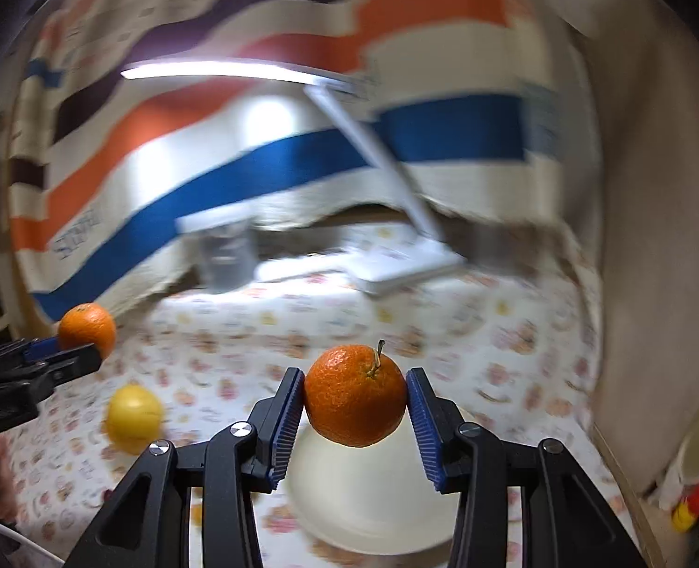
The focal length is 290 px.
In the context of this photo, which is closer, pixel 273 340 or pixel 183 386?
pixel 273 340

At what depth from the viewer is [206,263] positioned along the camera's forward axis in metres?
0.330

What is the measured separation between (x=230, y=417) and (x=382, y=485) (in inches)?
8.26

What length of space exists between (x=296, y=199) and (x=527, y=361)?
1.053 ft

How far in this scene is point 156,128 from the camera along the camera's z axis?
272 millimetres

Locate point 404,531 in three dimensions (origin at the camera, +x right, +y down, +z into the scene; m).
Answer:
(0.042, 0.192, 0.158)

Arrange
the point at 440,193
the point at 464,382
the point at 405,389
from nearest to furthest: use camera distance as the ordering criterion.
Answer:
the point at 405,389 < the point at 440,193 < the point at 464,382

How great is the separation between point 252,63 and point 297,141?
0.386 ft

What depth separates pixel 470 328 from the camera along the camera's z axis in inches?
11.37

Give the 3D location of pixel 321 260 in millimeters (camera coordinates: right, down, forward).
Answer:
(-35, -30, 361)

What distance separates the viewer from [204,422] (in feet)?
0.998

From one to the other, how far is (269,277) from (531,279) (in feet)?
1.038

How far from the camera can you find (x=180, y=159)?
320mm

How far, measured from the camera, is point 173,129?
296mm

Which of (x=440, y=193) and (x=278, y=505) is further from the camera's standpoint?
(x=440, y=193)

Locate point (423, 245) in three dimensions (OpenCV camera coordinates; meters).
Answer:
(0.090, -0.048, 0.338)

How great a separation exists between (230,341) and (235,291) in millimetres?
64

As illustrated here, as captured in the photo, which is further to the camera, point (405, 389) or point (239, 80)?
point (239, 80)

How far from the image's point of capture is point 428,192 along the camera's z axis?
275 mm

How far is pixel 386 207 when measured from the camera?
39.0cm

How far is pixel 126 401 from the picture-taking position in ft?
0.723

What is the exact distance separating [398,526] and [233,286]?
0.317m

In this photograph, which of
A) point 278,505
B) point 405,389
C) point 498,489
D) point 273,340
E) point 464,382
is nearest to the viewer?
point 498,489
